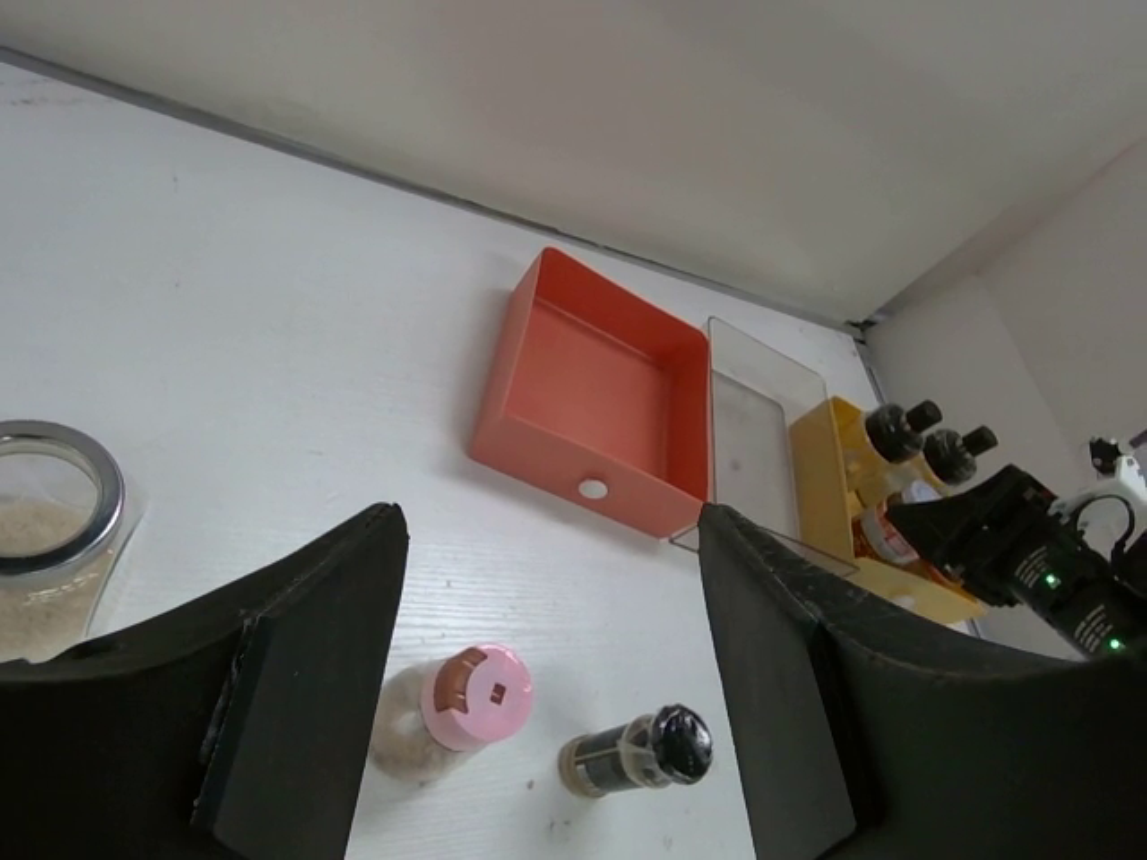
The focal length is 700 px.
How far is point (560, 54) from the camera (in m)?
0.561
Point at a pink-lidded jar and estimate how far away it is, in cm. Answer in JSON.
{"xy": [443, 708], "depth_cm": 33.1}
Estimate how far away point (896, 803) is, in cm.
6.3
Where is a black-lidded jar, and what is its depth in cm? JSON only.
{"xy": [658, 751], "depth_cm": 37.6}
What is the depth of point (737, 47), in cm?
58.3
